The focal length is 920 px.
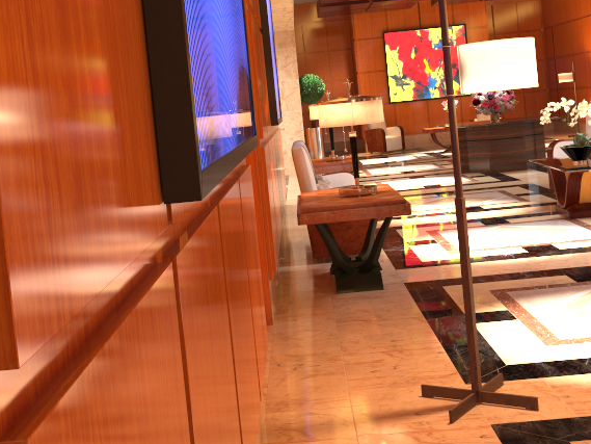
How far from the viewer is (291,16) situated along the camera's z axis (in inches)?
578

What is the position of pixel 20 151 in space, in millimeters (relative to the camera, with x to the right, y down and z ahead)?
(-206, -53, 683)

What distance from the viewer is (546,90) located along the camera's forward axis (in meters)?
24.4

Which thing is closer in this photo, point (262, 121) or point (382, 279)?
point (262, 121)

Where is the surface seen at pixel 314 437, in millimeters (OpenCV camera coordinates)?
(70, 814, 3582)

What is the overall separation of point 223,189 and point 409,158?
16414mm

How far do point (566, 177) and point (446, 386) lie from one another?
17.9 ft

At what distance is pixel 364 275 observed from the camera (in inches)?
247

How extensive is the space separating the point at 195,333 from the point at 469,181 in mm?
11590

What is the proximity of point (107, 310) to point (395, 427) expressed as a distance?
2.73m

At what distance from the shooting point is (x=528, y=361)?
430cm

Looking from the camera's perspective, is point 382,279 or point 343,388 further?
point 382,279

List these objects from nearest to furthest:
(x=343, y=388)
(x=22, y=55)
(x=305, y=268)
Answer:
1. (x=22, y=55)
2. (x=343, y=388)
3. (x=305, y=268)

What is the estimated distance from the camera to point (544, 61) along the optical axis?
955 inches

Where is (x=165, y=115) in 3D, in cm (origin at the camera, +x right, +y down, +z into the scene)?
(-19, -15, 133)

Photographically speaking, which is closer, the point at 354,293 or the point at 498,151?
the point at 354,293

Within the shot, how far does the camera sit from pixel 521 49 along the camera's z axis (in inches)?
138

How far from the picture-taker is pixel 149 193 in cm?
124

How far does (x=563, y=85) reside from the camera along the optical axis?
905 inches

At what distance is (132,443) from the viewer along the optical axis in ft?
3.29

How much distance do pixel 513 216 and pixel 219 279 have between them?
7.27 meters

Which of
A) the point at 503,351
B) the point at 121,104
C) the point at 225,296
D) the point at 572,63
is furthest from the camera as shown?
the point at 572,63

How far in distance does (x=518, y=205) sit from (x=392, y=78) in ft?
41.6
